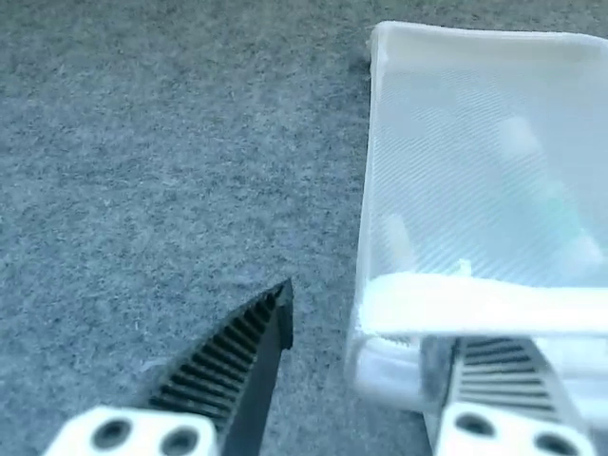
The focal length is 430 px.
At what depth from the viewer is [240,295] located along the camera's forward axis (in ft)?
0.658

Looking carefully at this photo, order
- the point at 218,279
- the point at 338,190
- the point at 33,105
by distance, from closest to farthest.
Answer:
the point at 218,279 → the point at 338,190 → the point at 33,105

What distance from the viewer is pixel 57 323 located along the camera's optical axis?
200 mm

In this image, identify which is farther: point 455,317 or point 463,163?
point 463,163

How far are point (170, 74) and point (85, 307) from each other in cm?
15.3

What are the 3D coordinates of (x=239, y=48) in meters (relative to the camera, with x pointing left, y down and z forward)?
(0.041, -0.116, 0.281)

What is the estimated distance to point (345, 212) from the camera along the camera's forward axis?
219mm

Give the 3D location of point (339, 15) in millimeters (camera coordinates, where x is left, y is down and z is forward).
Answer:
(-25, -143, 291)

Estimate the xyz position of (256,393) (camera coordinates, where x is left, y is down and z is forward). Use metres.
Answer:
(0.010, 0.037, 0.096)

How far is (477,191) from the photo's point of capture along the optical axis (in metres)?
0.211

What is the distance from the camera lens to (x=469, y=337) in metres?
0.090

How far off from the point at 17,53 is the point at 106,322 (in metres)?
0.216

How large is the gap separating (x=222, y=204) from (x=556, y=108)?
0.181 metres

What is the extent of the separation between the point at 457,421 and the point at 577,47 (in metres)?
0.242

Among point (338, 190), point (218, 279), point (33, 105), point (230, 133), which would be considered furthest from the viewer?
point (33, 105)

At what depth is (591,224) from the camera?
7.88 inches

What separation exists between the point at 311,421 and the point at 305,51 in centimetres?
21.7

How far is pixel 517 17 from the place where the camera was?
0.920 ft

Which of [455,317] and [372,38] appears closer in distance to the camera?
[455,317]

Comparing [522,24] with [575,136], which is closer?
[575,136]

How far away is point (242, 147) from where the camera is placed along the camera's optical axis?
243 mm

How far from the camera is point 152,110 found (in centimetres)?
26.0

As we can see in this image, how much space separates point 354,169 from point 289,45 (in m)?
0.107
